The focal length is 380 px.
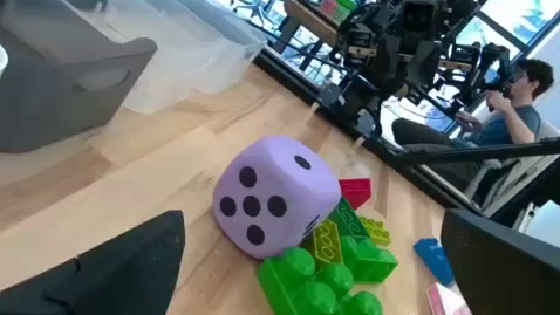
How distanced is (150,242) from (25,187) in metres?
0.21

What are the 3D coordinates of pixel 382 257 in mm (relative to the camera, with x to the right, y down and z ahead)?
(102, 99, 373)

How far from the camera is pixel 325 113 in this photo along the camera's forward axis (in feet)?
2.38

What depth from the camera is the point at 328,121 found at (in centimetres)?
72.5

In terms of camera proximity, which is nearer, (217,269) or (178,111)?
(217,269)

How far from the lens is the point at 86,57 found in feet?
0.82

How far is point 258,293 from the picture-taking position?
0.952ft

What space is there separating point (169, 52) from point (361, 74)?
1.436ft

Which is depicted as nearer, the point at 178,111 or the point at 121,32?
the point at 178,111

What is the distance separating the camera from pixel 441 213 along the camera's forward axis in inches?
27.04

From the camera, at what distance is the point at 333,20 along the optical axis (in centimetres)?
198.5

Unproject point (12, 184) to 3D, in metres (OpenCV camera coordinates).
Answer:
(-0.171, 0.017, 0.242)

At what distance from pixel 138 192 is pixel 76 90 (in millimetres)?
88

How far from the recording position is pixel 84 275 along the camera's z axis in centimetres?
6.7

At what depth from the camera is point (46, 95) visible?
239mm

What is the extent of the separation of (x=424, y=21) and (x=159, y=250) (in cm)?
54.0

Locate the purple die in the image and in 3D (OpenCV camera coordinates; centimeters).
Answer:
(273,194), at (-0.5, 2.9, 28.9)

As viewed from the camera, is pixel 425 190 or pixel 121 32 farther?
pixel 425 190
